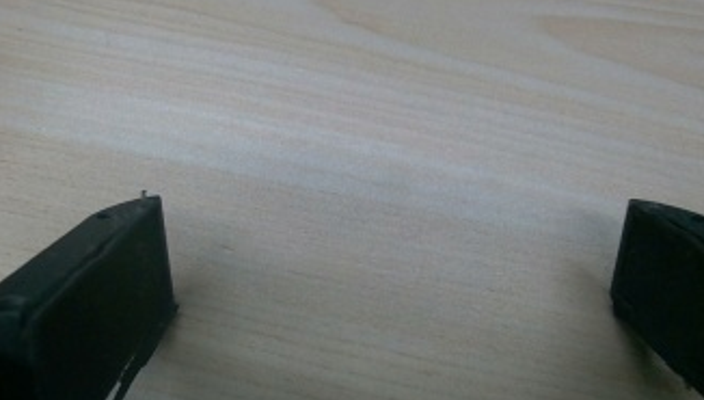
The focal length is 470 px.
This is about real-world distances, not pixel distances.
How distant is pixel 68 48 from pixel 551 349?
14.2 centimetres

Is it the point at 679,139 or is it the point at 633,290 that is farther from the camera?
the point at 679,139

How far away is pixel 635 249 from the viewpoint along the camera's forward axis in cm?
8.1

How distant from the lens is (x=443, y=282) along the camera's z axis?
3.95 inches

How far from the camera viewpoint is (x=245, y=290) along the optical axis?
0.326 feet

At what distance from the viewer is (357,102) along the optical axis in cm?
12.0

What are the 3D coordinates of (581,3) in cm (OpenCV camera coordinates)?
(6.8, -5.8, 13.6)

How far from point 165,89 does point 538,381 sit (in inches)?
4.36

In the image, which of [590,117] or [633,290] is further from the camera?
[590,117]

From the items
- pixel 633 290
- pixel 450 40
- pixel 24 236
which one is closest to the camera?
pixel 633 290

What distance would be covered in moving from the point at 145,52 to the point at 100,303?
0.09 metres

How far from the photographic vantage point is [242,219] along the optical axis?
0.11 m

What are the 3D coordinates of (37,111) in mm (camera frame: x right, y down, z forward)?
(-81, -23, 119)

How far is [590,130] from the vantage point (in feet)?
0.38

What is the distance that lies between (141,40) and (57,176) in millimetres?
45

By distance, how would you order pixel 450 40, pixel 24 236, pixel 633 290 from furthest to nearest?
pixel 450 40 > pixel 24 236 > pixel 633 290

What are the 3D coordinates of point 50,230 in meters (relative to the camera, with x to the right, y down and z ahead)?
(-0.068, 0.007, 0.105)

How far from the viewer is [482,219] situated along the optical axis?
10.6 cm

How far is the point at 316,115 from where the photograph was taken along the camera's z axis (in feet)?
0.39

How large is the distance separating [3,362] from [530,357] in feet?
0.28

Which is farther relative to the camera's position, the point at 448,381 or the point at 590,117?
the point at 590,117

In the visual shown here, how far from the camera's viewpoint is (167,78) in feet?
0.40

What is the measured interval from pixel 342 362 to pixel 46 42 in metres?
0.12
